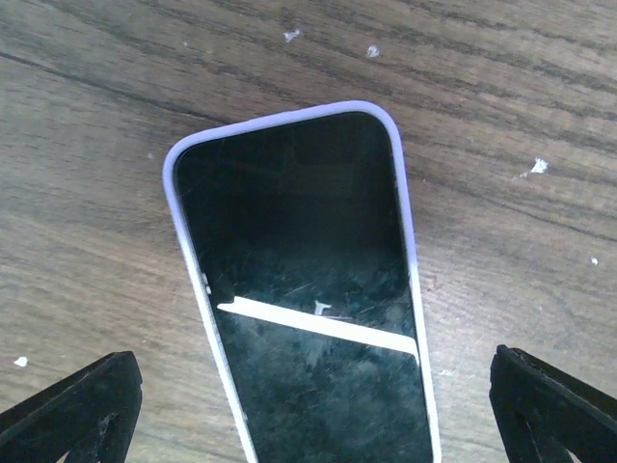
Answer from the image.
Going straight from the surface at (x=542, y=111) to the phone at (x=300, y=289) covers 100 mm.
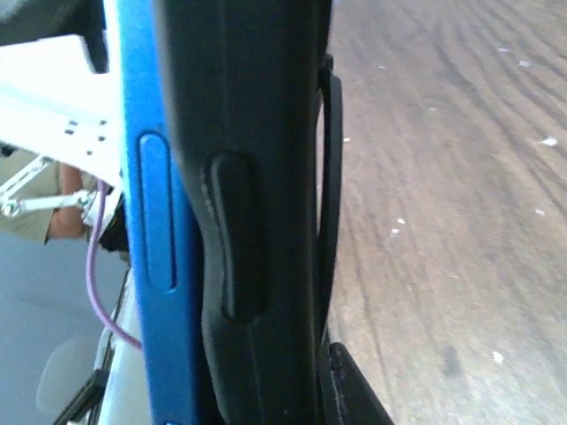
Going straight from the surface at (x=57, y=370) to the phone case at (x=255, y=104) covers 1562 mm.
